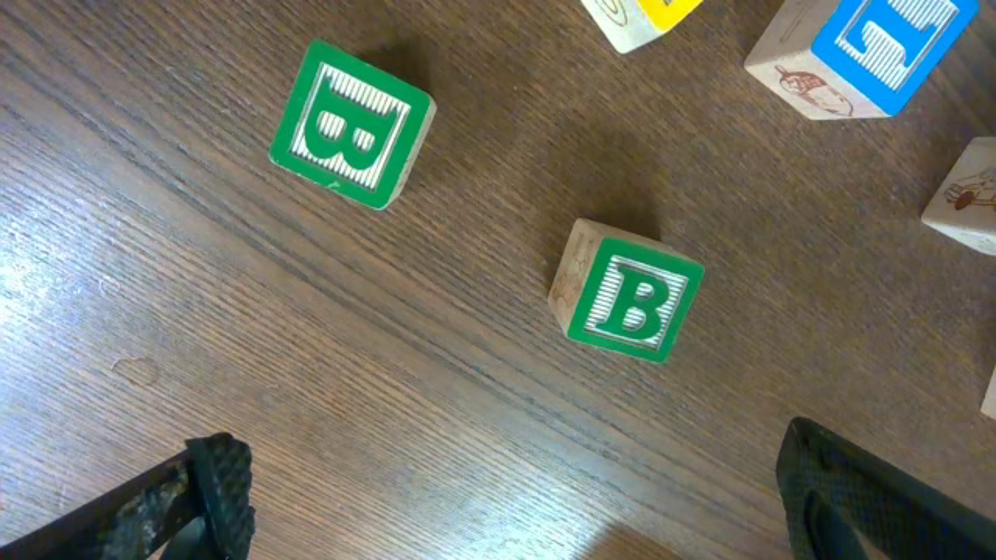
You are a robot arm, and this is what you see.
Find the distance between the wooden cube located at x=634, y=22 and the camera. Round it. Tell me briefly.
About 5 inches.
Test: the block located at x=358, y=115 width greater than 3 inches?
Nope
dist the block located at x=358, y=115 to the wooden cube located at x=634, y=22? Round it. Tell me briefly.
3 inches or so.
